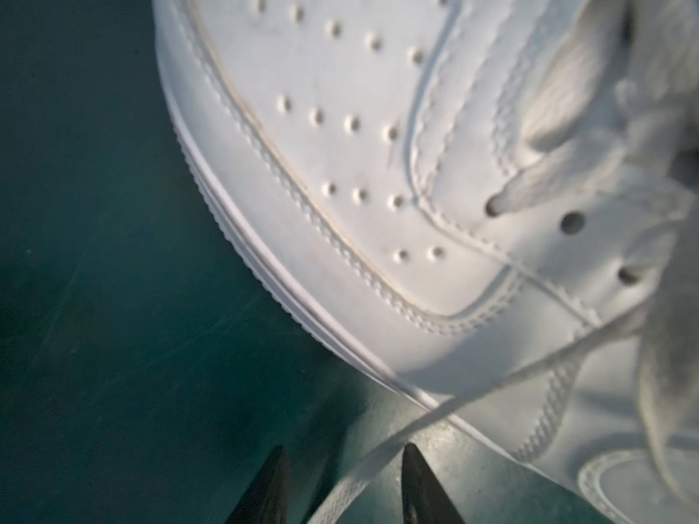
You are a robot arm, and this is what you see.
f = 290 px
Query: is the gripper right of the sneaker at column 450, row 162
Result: no
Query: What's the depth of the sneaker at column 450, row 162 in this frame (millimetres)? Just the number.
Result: 56
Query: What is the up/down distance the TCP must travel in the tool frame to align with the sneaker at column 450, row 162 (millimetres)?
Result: up by 82
